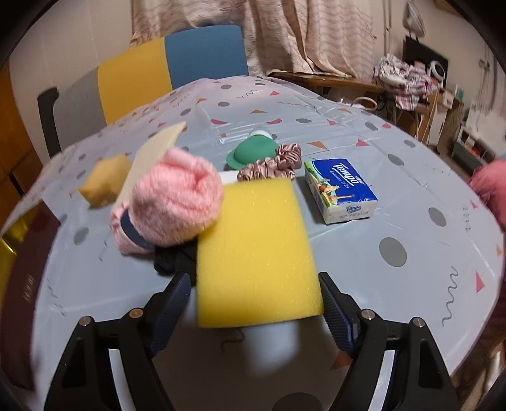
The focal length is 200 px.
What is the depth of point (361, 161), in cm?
23.6
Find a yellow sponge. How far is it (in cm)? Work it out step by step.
Location: (256, 253)
Endpoints: (197, 261), (309, 245)
Size in the image = sqrt((309 - 197)^2 + (261 - 245)^2) = 113 px
True size: about 6.7 cm
Distance = focal length * true size / size in the image = 200 * 6.7 / 113 = 11.9 cm
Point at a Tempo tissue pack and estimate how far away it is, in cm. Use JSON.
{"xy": [342, 189], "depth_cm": 16.0}
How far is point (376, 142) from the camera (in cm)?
27.6
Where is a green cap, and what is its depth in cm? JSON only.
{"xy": [251, 153], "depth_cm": 21.0}
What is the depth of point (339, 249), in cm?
15.0
